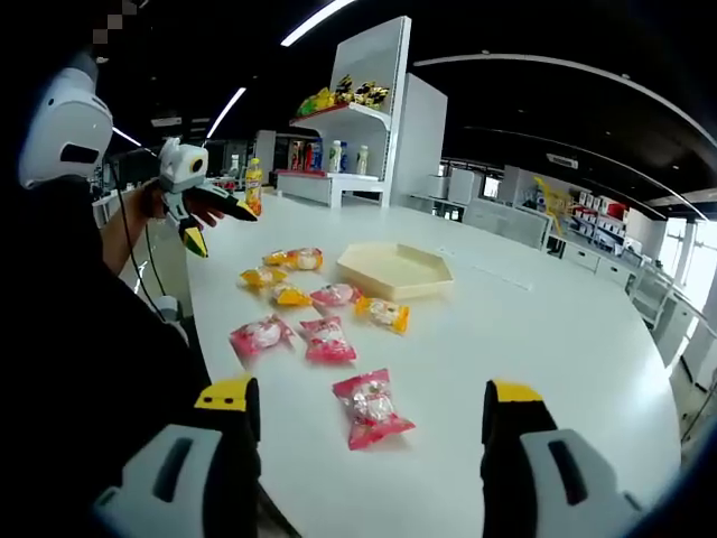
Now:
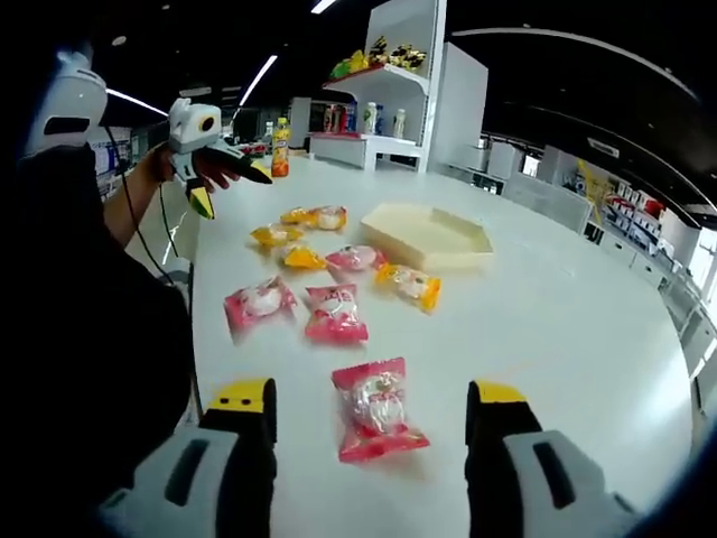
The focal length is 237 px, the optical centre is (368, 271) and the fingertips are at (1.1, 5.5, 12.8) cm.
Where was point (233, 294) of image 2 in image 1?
[238, 329]
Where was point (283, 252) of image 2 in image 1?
[275, 293]
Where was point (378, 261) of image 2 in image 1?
[355, 296]
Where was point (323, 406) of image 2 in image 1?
[328, 410]
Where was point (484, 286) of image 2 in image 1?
[448, 309]
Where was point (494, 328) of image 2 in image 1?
[458, 342]
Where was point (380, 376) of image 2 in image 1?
[370, 383]
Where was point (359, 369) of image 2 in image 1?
[353, 380]
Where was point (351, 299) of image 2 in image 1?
[338, 329]
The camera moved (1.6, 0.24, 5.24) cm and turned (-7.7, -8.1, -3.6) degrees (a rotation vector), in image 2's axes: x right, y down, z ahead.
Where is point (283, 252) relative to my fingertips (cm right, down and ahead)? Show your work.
Same point in image 1: (275, 293)
Lens distortion: too large to triangulate
Depth by eye ~ 26.5 cm
Right of the camera ~ -9.9 cm
Down from the camera ~ -2.2 cm
Offset = (right, down, depth) - fingertips = (-9.9, -2.2, 26.5) - (1.1, 5.5, 12.8) = (-11.0, -7.7, 13.7) cm
Between the fingers? no
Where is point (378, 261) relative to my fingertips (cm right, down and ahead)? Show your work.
Same point in image 1: (355, 296)
Lens distortion: small
Without the rotation = (355, 296) rotated by (7.7, 8.1, 3.6) degrees = (388, 264)
Parallax in x = 388 - 378 = 10 px
Pixels from centre = 388 - 368 = 20 px
Depth = (focal length * move right - pixels from centre * move ahead) / parallax = (237 * 1.6 - 20 * 5.24) / 10 = (379.2 - 104.8) / 10 = 274.4 / 10 = 27.4 cm
Right of the camera = (x - centre x) * depth / focal length = (378 - 368) * 27.4 / 237 = 1.2 cm
Down from the camera = (y - centre y) * depth / focal length = (261 - 271) * 27.4 / 237 = -1.2 cm
Offset = (right, down, depth) - fingertips = (1.2, -1.2, 27.4) - (1.1, 5.5, 12.8) = (0.1, -6.7, 14.6) cm
Between the fingers? no
